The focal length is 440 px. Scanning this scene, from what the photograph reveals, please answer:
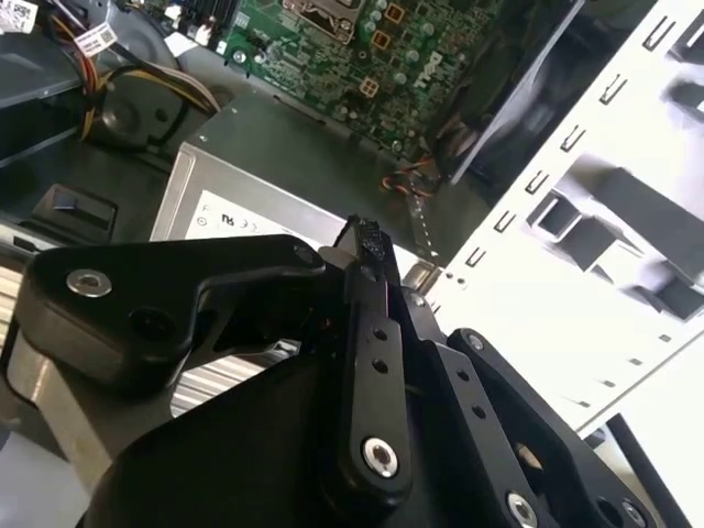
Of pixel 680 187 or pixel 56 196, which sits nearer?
pixel 56 196

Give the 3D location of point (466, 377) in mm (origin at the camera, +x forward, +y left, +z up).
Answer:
(91, -24, -24)

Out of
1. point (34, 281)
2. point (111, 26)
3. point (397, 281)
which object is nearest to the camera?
point (34, 281)

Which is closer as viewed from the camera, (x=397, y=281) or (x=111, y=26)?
(x=397, y=281)

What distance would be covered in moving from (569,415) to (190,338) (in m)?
0.572

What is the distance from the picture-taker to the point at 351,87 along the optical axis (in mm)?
321

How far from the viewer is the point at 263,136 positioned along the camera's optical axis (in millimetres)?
255

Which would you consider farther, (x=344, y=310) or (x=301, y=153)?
(x=301, y=153)

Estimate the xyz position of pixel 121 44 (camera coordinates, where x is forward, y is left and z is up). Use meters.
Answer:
(0.315, 0.168, 0.160)

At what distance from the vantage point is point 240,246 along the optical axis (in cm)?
10.0

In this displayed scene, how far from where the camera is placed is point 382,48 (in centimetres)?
30.6

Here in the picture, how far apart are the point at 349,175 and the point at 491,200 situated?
0.102 m

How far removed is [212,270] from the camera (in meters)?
0.088

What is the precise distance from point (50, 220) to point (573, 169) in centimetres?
37.2

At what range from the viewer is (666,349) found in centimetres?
47.3

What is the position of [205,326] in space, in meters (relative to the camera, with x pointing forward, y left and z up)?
(0.089, 0.030, -0.013)

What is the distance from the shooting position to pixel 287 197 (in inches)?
8.38

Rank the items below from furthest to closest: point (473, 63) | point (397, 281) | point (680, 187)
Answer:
1. point (680, 187)
2. point (473, 63)
3. point (397, 281)

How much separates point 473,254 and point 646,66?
10.0cm

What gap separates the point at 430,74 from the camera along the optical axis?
1.034ft

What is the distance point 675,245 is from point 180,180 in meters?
0.302

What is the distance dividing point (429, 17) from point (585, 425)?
504 mm

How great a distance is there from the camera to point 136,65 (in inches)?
12.30
